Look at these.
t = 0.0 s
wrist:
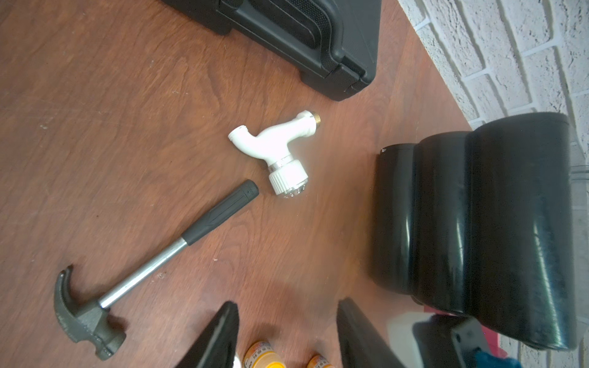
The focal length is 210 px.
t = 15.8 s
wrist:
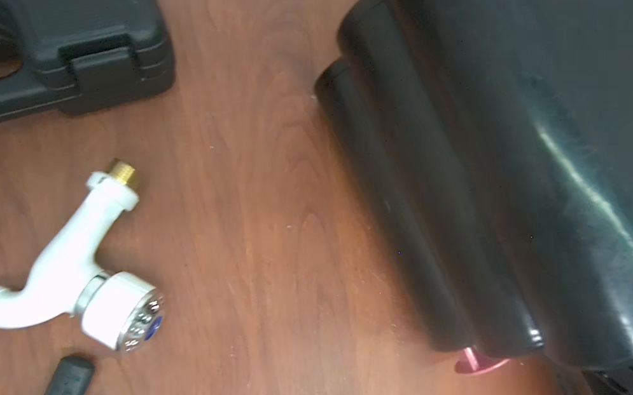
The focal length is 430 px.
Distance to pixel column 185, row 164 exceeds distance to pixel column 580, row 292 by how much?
I'd say 145 millimetres.

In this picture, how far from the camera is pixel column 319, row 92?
302 millimetres or so.

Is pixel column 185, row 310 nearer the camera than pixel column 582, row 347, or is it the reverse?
I'd say pixel column 582, row 347.

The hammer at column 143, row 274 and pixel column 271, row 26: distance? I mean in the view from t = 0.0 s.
About 227 millimetres, straight-line.

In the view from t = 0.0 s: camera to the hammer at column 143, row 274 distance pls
Maybe 158 millimetres.

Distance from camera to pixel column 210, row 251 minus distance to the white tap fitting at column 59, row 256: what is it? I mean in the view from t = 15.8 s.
Pixel column 210, row 251 sits 40 millimetres further back.

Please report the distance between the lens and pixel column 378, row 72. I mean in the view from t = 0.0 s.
Estimated at 349 millimetres.

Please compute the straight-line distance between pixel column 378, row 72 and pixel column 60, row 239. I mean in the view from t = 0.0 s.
Just about 430 millimetres.

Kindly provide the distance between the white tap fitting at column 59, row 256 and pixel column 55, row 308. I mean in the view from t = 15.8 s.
Approximately 27 millimetres.

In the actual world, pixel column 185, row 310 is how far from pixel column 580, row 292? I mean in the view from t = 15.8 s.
That's roughly 226 millimetres.

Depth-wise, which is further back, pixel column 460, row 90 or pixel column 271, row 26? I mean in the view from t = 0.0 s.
That would be pixel column 460, row 90.

